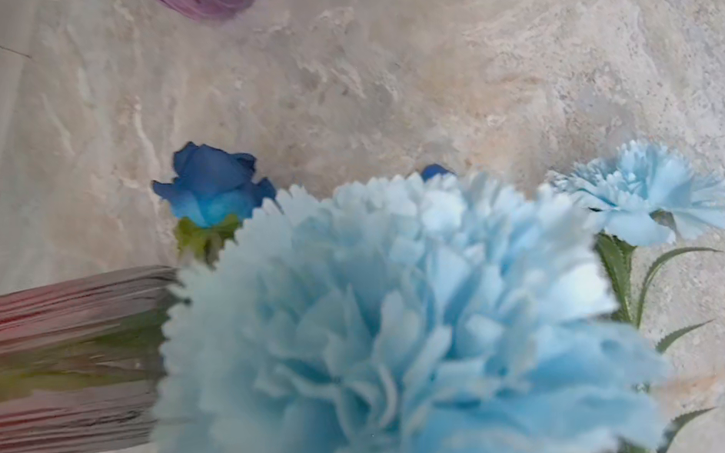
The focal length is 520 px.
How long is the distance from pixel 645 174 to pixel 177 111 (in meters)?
0.325

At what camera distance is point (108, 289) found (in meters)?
0.309

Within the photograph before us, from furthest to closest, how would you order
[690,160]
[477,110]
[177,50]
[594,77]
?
1. [177,50]
2. [477,110]
3. [594,77]
4. [690,160]

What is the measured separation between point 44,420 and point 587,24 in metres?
0.333

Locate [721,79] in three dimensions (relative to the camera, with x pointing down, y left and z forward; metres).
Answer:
(-0.066, -0.173, 0.235)

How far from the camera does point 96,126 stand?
43.5cm

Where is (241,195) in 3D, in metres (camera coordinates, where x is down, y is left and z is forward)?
(-0.018, 0.072, 0.311)

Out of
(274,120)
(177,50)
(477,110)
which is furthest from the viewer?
(177,50)

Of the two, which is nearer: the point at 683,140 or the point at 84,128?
the point at 683,140

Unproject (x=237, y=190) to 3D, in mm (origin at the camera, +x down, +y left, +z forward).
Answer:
(-21, 73, 310)

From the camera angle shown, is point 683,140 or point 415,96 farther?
point 415,96

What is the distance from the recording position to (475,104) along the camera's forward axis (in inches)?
11.41

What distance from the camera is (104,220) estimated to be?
1.395 feet

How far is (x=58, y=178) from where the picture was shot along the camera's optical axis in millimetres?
454

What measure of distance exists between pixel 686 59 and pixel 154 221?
361mm

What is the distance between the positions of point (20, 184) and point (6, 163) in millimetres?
31

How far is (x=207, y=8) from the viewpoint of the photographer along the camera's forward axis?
36.0cm

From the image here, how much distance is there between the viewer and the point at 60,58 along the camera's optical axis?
1.517 feet

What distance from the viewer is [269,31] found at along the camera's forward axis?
0.359 metres

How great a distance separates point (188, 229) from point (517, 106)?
0.678 ft

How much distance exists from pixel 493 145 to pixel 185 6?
23.4 cm

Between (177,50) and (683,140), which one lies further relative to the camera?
(177,50)

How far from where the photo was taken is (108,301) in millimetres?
304
